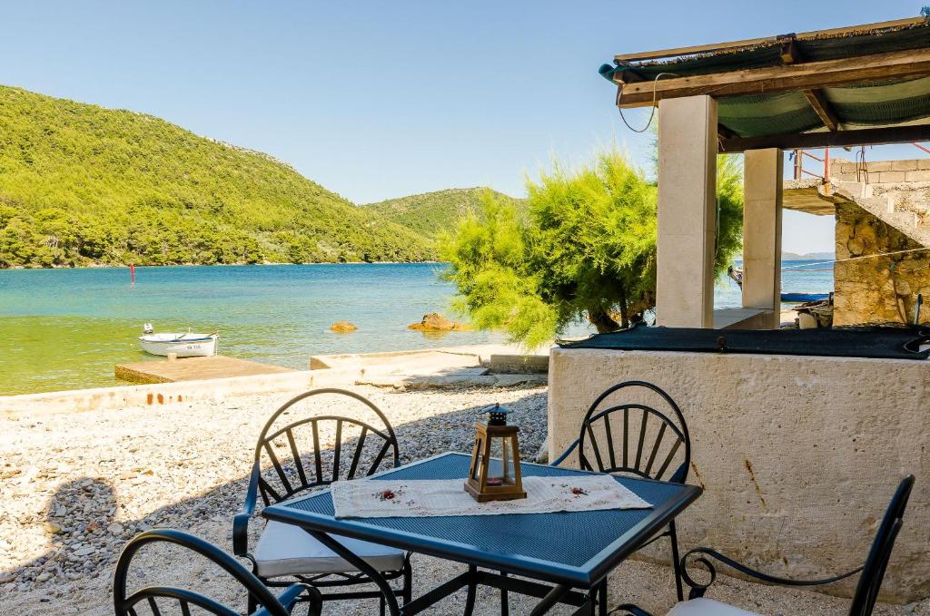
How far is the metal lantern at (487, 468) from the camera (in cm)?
168.3
